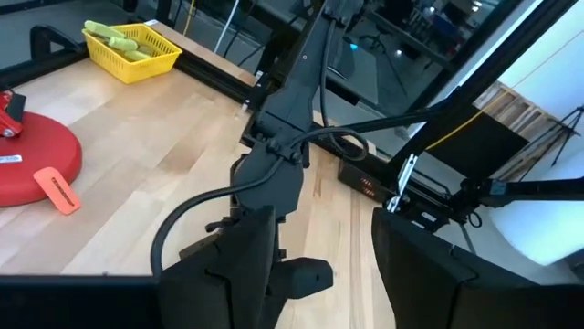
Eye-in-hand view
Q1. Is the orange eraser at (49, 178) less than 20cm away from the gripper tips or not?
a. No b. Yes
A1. a.

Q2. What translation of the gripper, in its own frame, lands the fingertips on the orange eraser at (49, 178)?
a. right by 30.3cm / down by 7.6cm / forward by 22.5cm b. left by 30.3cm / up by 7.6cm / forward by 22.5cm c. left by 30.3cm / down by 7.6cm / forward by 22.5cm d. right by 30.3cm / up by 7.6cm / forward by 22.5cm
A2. c.

